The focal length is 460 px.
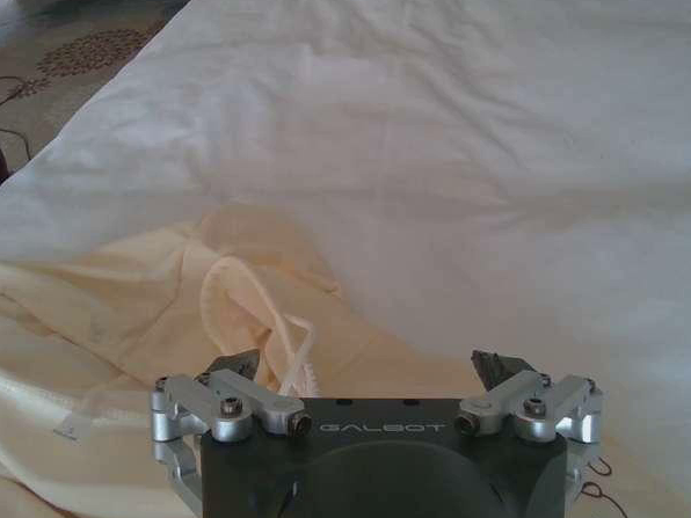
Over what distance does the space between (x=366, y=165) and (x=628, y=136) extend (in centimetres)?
24.4

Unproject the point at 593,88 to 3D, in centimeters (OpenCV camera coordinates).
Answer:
(25.8, -17.8, 46.7)

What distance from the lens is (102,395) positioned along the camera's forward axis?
24.8 cm

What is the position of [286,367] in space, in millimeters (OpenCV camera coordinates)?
(-35, 66, 276)

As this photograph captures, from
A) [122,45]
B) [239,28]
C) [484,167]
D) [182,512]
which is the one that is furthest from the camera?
[122,45]

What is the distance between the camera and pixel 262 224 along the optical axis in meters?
0.35

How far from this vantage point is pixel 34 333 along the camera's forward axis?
27.6cm

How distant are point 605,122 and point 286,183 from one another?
311 mm

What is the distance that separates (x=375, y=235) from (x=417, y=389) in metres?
0.13

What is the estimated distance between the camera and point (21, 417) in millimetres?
240

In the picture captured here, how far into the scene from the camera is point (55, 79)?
90.07 inches

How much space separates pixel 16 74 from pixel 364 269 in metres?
2.89

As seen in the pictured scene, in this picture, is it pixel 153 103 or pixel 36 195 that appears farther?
pixel 153 103

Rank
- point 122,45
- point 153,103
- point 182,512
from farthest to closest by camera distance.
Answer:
point 122,45 > point 153,103 > point 182,512

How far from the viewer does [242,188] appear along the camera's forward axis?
42.8 cm

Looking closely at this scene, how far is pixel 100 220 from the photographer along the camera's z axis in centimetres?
41.4

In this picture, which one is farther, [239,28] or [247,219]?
[239,28]

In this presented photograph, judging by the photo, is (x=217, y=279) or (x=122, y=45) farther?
(x=122, y=45)

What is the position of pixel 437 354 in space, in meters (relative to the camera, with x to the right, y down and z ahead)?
(0.058, 0.060, 0.288)

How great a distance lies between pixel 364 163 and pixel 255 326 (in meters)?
0.20

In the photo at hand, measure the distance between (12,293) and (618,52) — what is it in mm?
624

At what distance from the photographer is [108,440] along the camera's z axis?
0.23 meters

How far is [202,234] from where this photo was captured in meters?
0.32
